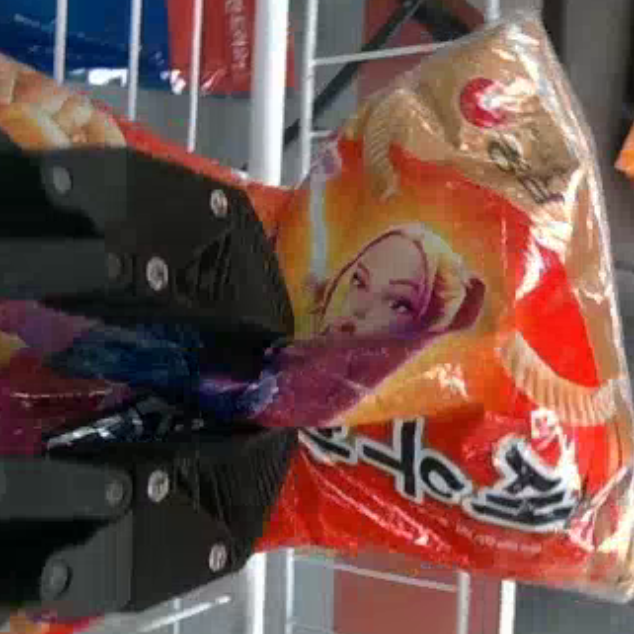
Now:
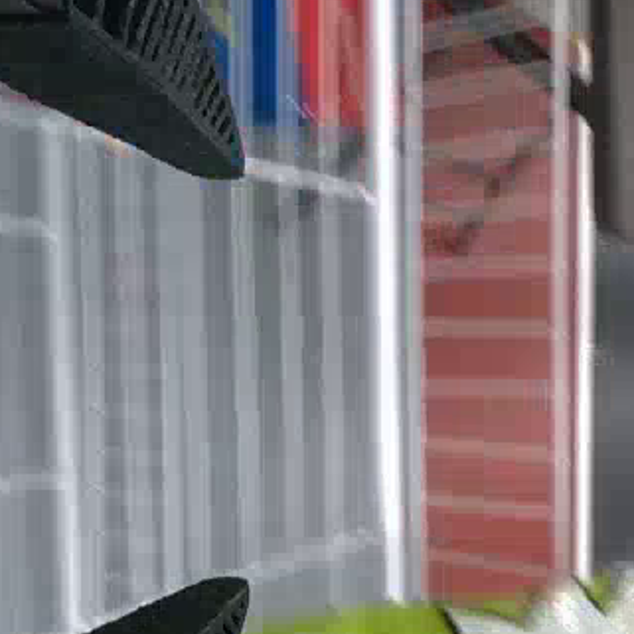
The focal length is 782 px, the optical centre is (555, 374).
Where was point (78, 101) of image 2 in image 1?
moved
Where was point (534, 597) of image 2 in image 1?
out of view
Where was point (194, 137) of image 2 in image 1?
moved
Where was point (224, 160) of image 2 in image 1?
moved
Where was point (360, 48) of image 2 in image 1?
out of view
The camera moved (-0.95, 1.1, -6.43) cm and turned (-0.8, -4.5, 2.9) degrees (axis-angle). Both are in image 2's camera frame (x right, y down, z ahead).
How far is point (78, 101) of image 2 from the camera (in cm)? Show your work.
Match in image 1: it moved, so can't triangulate
Depth by eye: about 12.5 cm
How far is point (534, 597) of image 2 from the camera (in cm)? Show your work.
Match in image 1: out of view, so can't triangulate
Depth by eye: about 30.3 cm
